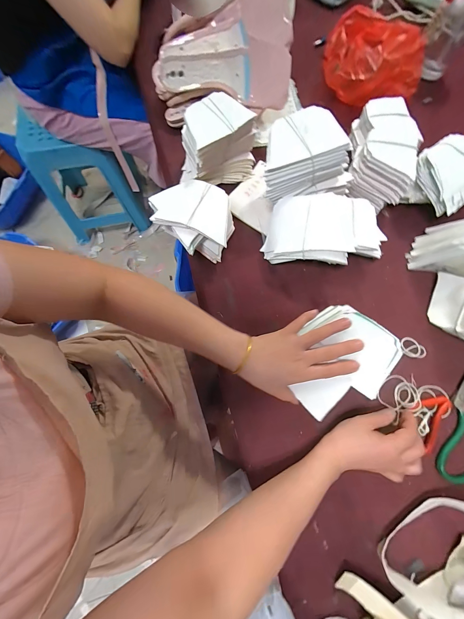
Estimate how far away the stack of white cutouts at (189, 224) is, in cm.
45.1
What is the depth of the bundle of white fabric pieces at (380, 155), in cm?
49.9
